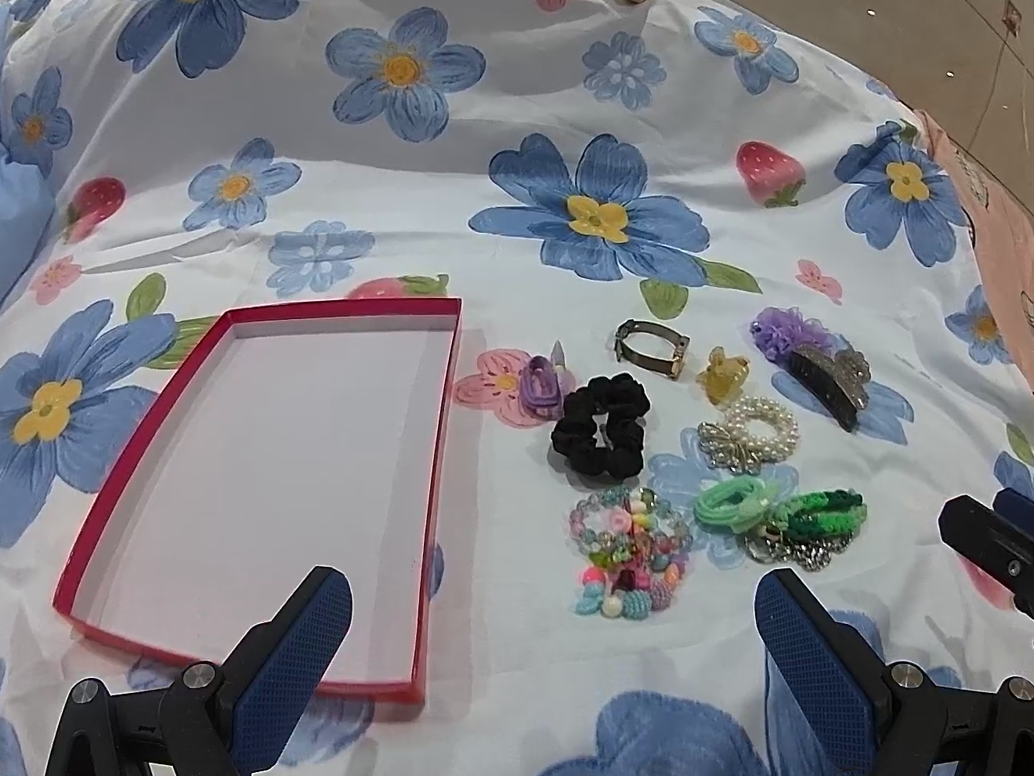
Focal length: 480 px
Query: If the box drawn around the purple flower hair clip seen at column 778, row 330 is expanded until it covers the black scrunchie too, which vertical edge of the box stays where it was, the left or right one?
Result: Right.
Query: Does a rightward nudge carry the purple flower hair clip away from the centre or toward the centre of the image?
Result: Away from the centre.
